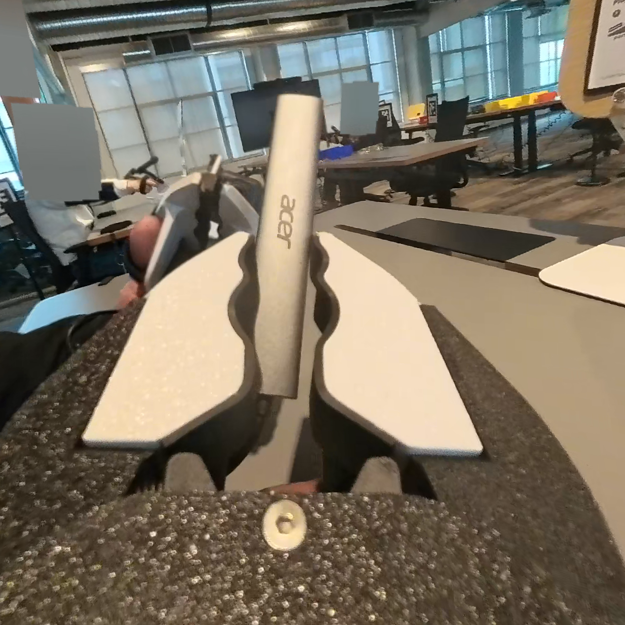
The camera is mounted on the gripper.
Tell me how far into the scene the spot at pixel (x=73, y=419) sits, measured from the camera. [centimeters] Return JSON.
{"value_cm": 6.5}

How far is the spot at pixel (x=344, y=180) to the spot at pixel (x=39, y=264)? [centimeters] Return JSON.
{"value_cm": 273.0}

Which of the spot at pixel (x=362, y=234) and the spot at pixel (x=121, y=540) is at the front, depth-wise? Return JSON.
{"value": "spot at pixel (x=121, y=540)"}

distance camera the spot at pixel (x=39, y=264)
[centimeters] Return JSON.
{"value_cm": 305.3}

Find the distance between the spot at pixel (x=104, y=7) and the spot at pixel (x=566, y=327). [centimeters] Return JSON.
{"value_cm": 585.9}

is the spot at pixel (x=104, y=7) closer than 180 cm to the camera
Return JSON.
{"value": false}

